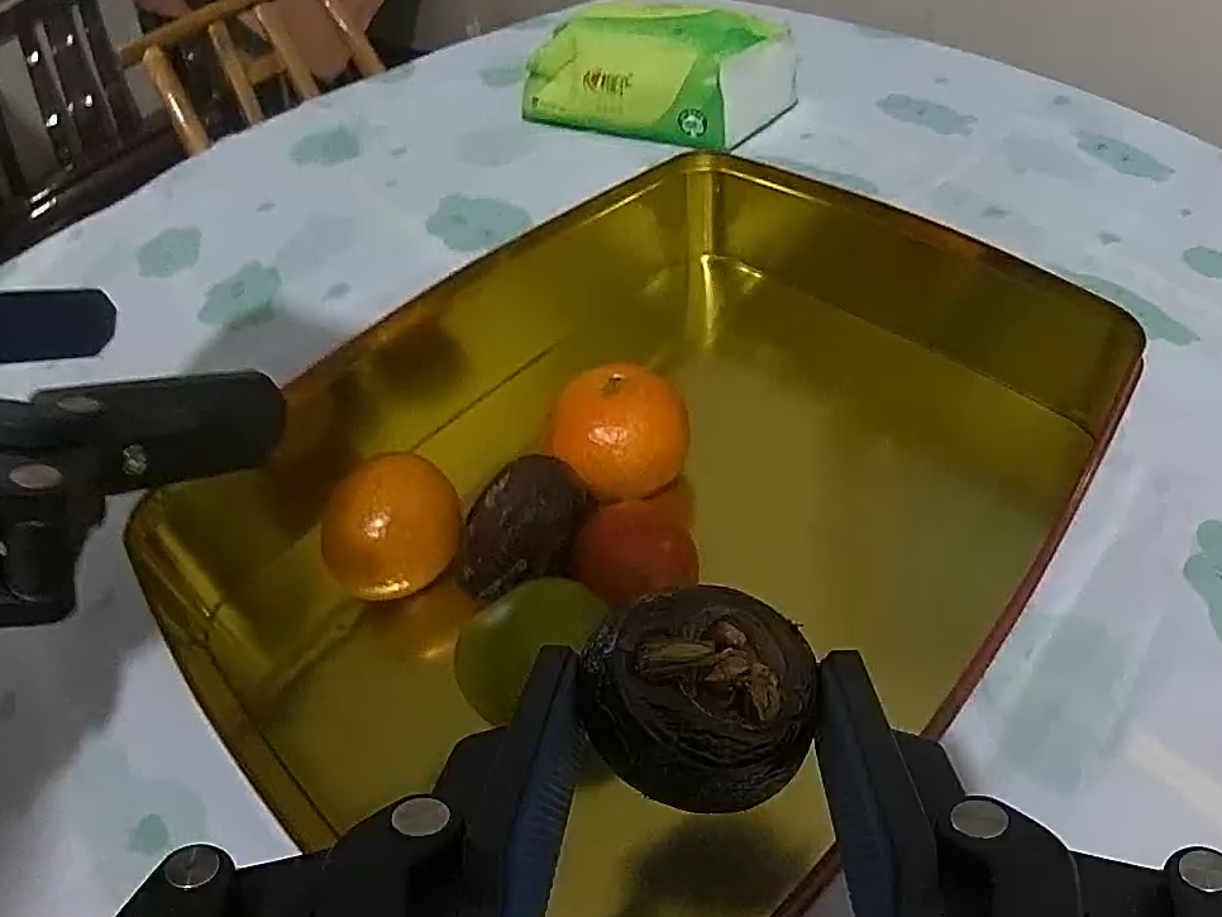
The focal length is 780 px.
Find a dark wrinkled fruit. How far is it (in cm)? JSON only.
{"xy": [523, 525], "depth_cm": 17.8}
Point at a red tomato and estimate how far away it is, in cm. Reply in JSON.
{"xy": [639, 554], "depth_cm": 17.7}
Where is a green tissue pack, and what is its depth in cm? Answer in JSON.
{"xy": [662, 76], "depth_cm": 35.6}
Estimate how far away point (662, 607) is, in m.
0.12
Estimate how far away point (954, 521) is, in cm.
21.4
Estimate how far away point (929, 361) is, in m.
0.26
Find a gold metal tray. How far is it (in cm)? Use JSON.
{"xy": [959, 270], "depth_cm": 23.3}
